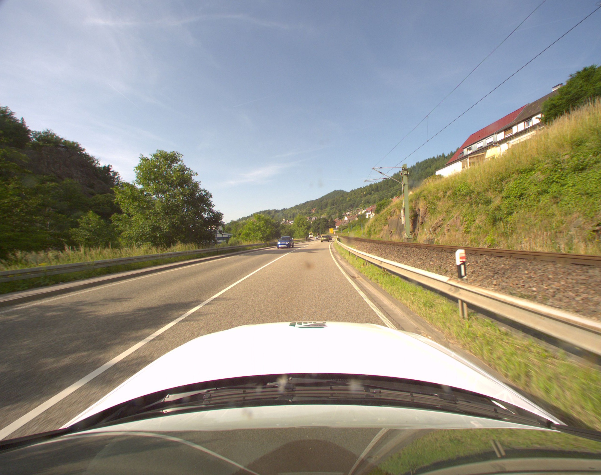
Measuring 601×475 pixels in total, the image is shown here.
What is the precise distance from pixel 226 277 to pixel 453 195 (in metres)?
17.5

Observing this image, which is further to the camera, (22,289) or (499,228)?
(499,228)

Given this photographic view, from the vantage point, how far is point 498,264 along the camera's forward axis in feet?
18.1

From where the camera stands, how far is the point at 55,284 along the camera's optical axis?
6912 mm

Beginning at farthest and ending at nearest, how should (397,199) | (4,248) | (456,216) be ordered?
1. (397,199)
2. (4,248)
3. (456,216)

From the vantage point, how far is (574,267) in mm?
4117

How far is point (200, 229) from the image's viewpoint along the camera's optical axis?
18585mm

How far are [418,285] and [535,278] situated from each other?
2.12 m

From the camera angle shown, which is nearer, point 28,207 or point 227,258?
point 227,258

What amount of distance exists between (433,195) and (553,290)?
18.6 m

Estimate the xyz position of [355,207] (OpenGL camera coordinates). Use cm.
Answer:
(1263, 725, -5644)

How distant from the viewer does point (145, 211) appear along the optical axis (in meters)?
16.1

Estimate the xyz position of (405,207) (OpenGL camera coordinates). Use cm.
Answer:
(1011, 284, -2263)

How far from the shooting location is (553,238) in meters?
9.11

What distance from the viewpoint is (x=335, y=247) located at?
24.4 meters

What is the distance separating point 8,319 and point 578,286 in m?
9.88

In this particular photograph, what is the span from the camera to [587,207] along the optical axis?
8.41 meters

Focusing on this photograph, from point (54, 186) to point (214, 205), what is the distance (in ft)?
295

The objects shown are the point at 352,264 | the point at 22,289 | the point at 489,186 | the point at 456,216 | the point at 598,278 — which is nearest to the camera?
the point at 598,278

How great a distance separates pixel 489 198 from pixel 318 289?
40.2 feet

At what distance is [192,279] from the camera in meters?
7.67

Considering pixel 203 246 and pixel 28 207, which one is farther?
pixel 28 207

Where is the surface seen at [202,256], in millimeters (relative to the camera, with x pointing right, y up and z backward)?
(-7442, -1475, -16334)
